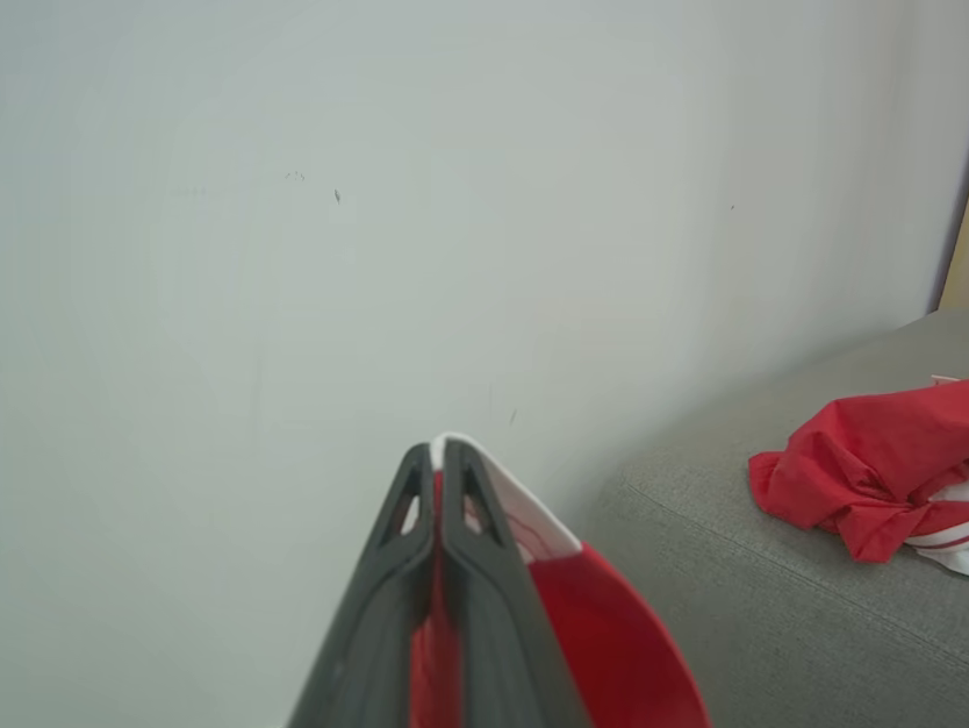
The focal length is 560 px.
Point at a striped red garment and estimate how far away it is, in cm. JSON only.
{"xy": [896, 465], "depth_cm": 39.1}
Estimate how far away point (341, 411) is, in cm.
51.6
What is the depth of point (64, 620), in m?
0.437
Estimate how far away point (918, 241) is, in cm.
113.5
